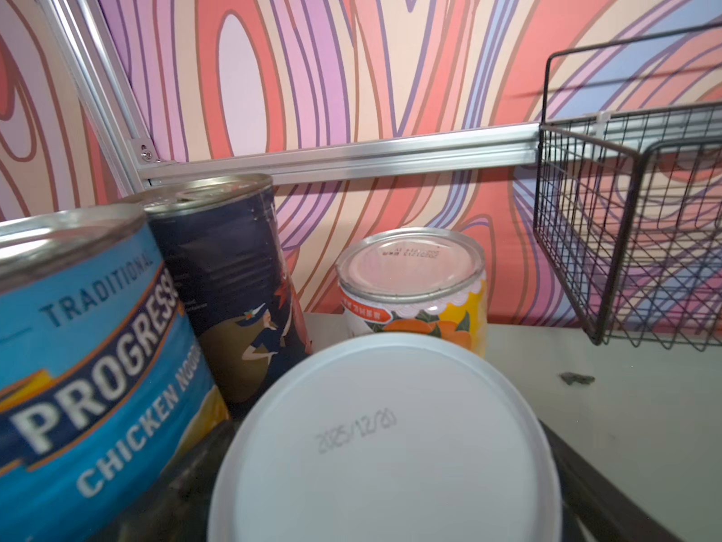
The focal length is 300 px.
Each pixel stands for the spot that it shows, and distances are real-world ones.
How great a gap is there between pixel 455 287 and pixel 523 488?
0.198 ft

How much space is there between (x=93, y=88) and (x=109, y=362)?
1.328 feet

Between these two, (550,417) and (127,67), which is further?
(127,67)

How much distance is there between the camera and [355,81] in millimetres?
300

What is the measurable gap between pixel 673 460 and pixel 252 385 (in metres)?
0.185

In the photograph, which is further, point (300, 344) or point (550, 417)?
point (300, 344)

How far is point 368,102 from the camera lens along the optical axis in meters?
0.305

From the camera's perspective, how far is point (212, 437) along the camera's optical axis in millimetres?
87

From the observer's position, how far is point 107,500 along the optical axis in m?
0.076

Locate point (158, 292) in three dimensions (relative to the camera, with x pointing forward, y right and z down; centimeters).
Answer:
(9.2, -5.8, 0.6)

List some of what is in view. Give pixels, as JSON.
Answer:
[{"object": "white-lidded can", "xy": [384, 446]}]

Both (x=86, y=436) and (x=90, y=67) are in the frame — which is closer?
(x=86, y=436)

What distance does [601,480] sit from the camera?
0.066 metres

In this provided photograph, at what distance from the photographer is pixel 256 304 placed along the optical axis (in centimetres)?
14.9

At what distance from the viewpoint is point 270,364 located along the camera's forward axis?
0.532ft

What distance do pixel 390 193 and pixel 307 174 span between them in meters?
0.091

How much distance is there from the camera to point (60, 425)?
6.7 centimetres

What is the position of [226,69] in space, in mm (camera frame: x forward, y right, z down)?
(329, -142, -200)
